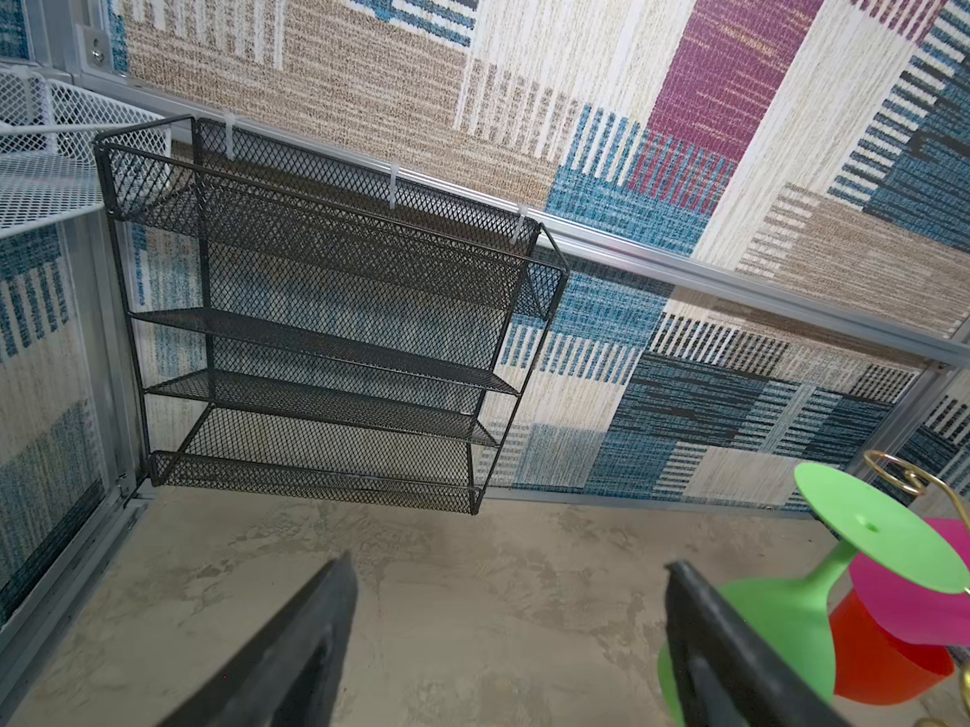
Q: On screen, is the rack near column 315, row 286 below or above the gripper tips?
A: above
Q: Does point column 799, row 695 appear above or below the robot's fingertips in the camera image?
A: below
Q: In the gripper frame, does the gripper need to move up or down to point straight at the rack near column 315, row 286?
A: down
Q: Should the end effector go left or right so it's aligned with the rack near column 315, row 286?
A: left
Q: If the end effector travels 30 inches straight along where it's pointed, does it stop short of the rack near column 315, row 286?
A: nope
